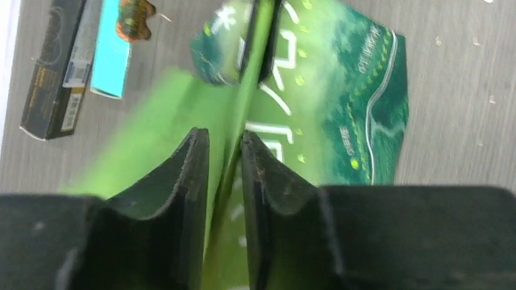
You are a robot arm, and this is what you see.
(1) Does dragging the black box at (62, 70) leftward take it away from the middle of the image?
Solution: yes
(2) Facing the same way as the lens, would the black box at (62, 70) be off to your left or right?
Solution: left
